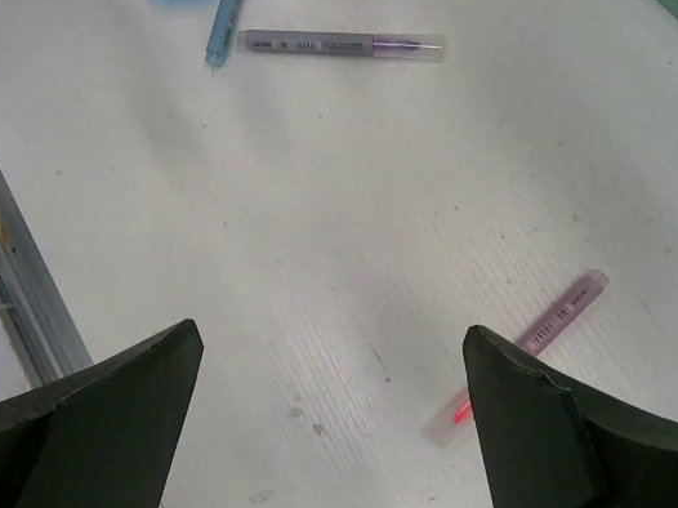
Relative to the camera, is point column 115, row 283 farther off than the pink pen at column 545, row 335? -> yes
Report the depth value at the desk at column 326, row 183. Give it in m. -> approximately 0.290 meters
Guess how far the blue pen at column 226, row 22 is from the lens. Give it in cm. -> approximately 30.5 centimeters
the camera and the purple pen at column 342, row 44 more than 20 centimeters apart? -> yes
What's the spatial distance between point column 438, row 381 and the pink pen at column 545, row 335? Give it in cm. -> approximately 6.0 centimeters
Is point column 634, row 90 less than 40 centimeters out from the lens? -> yes
